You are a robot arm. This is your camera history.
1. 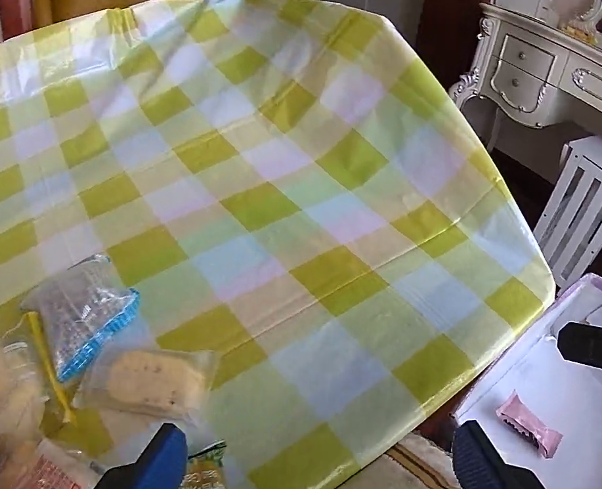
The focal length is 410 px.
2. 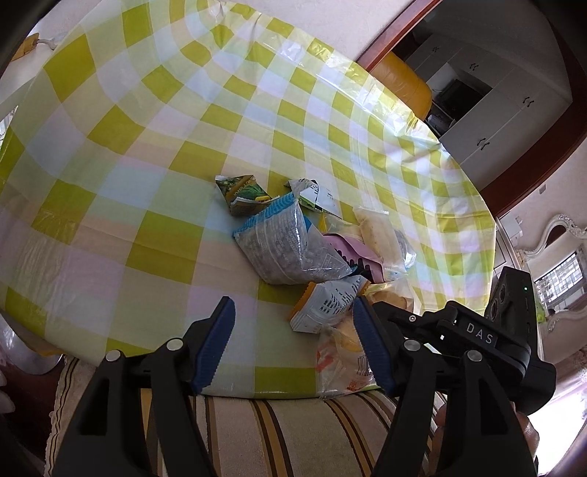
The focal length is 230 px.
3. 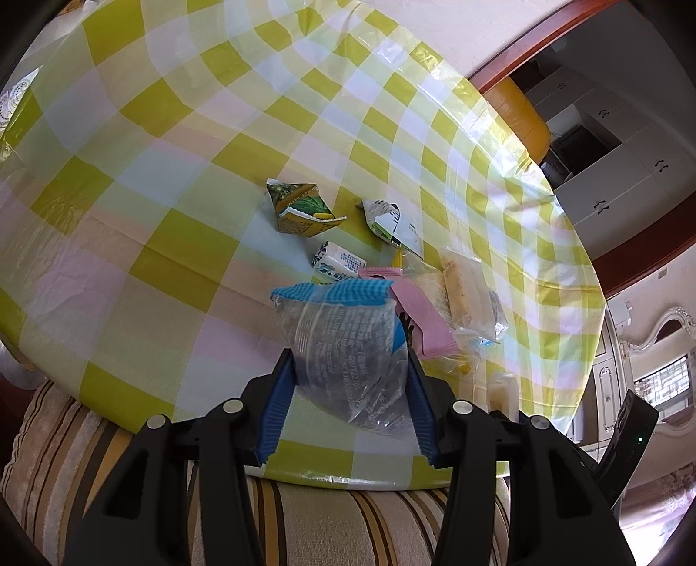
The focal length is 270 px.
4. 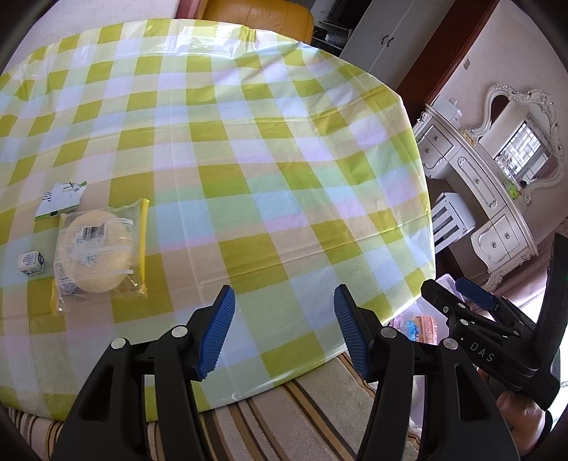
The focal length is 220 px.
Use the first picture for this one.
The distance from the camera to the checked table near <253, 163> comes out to 42cm.
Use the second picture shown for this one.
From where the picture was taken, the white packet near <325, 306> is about 16cm away.
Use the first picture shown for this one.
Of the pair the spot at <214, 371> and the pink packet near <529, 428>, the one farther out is the pink packet near <529, 428>.
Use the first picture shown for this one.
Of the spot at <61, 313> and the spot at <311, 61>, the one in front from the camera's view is the spot at <61, 313>.
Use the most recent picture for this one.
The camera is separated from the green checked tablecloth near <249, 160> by 29cm.
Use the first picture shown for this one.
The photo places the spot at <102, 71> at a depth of 50cm.
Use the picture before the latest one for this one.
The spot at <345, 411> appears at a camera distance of 10cm.
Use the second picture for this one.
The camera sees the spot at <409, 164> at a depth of 52cm.
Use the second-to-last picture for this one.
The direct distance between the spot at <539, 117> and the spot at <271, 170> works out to 163cm.
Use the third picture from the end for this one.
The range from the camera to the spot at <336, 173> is 36cm.
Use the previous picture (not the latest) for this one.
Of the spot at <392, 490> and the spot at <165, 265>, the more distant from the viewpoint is the spot at <392, 490>.
